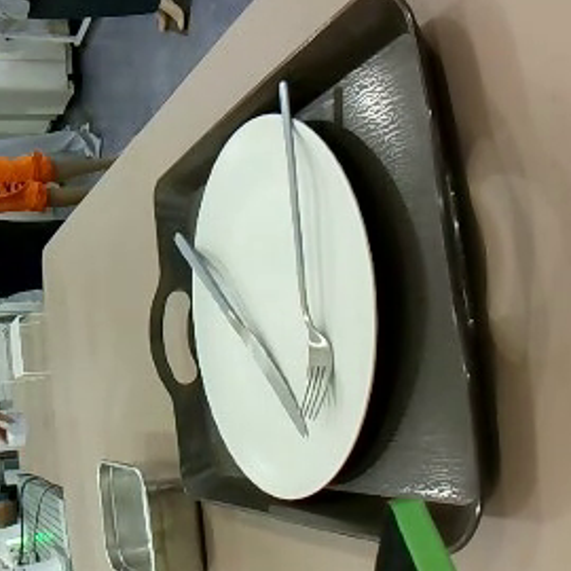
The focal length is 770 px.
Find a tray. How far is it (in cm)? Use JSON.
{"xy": [443, 269], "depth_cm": 37.7}
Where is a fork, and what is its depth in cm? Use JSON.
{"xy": [299, 248], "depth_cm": 46.7}
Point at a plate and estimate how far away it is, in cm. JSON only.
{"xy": [347, 286], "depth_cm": 42.8}
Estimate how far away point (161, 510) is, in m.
0.688
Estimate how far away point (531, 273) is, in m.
0.323
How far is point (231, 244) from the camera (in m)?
0.578
